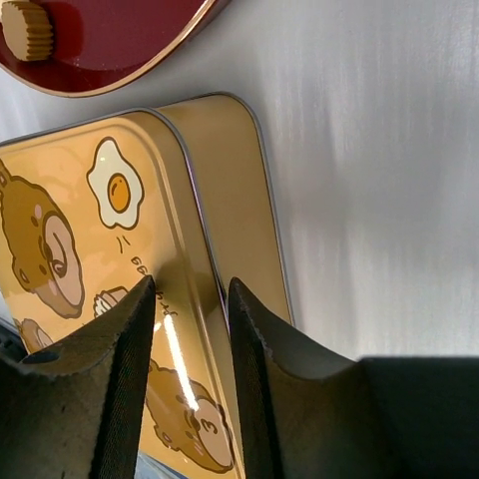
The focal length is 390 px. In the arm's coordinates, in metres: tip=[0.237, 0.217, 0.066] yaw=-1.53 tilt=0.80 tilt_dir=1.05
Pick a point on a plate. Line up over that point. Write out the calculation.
Plate: pixel (111, 42)
Where the gripper would land: (190, 286)
Offset right in the picture ~ -0.094 m
Offset up in the picture ~ 0.082 m
Picture right, in the arm's axes = (cos(yaw), sin(yaw)) = (cos(-1.53), sin(-1.53)) = (0.041, -0.999)
Picture up, in the arm's axes = (-sin(yaw), cos(yaw)) = (0.999, 0.041)
Move = offset right * picture right + offset up * picture up = -0.094 * (0.041, -0.999) + 0.082 * (0.999, 0.041) = (0.078, 0.097) m
Goal = tip + move = (0.237, 0.217) + (0.078, 0.097) = (0.315, 0.314) m
Distance to move = sqrt(0.078**2 + 0.097**2) = 0.124 m
Lined up before moving (within 0.02 m)? 0.124 >= 0.02, so no
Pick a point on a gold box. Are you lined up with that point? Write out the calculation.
Gold box: pixel (84, 209)
Where the gripper would land: (190, 286)
Offset right in the picture ~ -0.051 m
Offset up in the picture ~ 0.020 m
Picture right, in the arm's axes = (cos(yaw), sin(yaw)) = (cos(-1.53), sin(-1.53)) = (0.041, -0.999)
Picture up, in the arm's axes = (-sin(yaw), cos(yaw)) = (0.999, 0.041)
Move = offset right * picture right + offset up * picture up = -0.051 * (0.041, -0.999) + 0.020 * (0.999, 0.041) = (0.018, 0.052) m
Goal = tip + move = (0.237, 0.217) + (0.018, 0.052) = (0.255, 0.269) m
Distance to move = sqrt(0.018**2 + 0.052**2) = 0.055 m
Lined up (within 0.02 m)? 0.055 >= 0.02, so no
